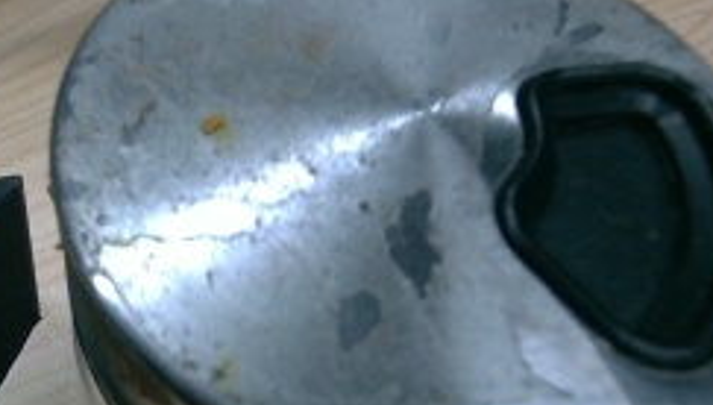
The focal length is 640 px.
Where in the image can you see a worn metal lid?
[394, 250]

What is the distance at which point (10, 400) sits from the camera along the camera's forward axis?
0.113 meters

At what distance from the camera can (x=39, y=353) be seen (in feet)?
0.391

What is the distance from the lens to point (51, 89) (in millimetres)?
159

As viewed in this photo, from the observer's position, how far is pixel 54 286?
12.2 cm

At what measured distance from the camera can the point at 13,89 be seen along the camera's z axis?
0.157 metres

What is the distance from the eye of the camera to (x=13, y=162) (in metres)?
0.144
